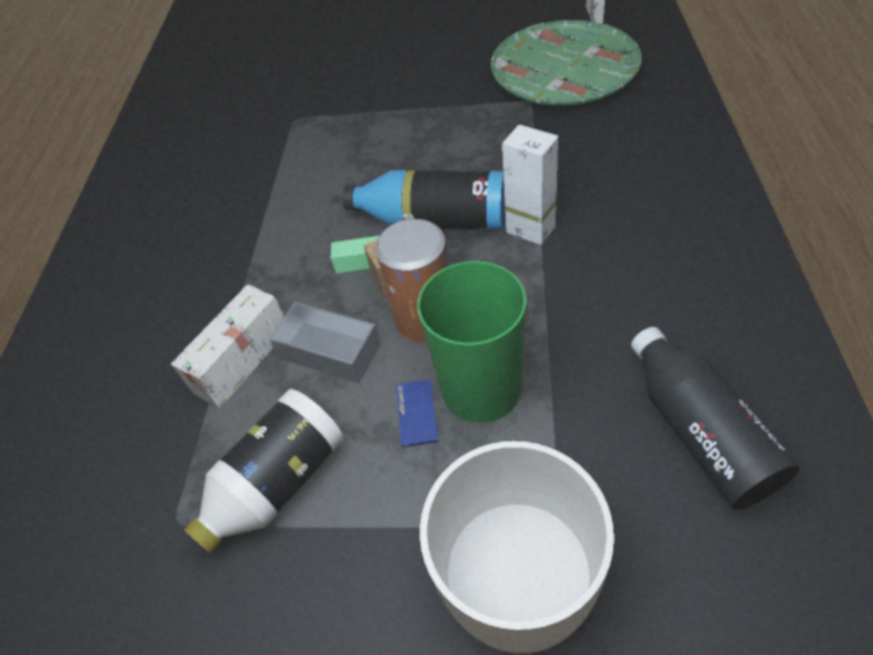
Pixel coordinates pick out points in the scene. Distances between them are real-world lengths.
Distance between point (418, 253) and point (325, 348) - 16.7 cm
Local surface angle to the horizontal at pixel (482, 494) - 85 deg
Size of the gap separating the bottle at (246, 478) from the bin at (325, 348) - 5.5 cm
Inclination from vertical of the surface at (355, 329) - 1 deg
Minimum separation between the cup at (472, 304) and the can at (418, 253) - 3.0 cm
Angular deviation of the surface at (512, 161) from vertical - 0 deg
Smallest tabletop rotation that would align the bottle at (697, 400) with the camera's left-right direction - 67 deg
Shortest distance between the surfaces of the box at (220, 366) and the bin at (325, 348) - 1.0 cm
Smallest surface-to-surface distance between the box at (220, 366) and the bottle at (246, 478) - 7.8 cm
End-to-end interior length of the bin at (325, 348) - 9.3 cm
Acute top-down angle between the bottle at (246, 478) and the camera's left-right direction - 53 deg
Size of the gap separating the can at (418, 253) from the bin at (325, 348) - 2.2 cm
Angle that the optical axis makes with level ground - 52 deg
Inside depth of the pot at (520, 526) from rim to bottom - 9.6 cm
